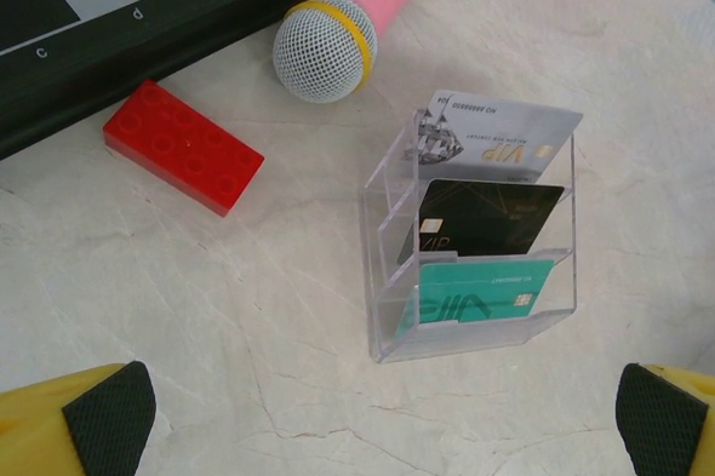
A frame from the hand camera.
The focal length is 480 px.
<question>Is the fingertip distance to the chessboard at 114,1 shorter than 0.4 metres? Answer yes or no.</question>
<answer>Yes.</answer>
